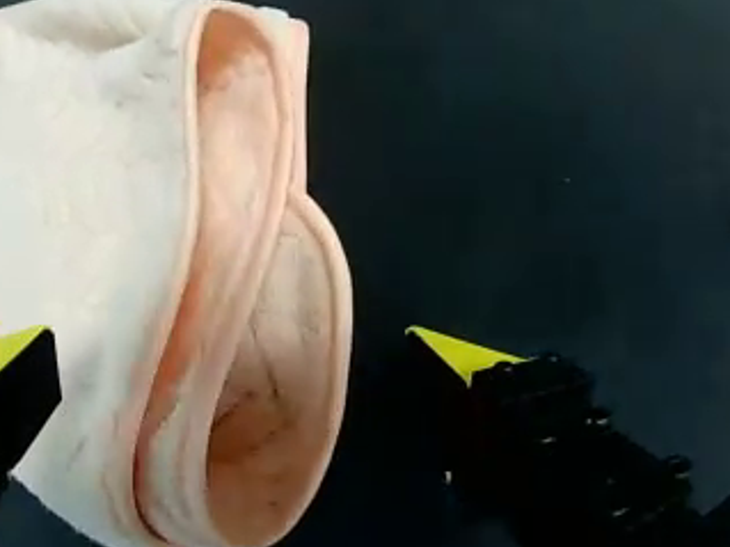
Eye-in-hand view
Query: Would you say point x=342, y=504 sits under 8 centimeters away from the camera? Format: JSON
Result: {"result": false}
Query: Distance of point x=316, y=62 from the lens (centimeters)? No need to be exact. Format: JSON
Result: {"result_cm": 17}
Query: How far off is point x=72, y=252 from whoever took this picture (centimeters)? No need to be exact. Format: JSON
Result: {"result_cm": 15}
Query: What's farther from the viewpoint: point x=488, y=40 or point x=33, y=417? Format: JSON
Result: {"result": "point x=488, y=40"}
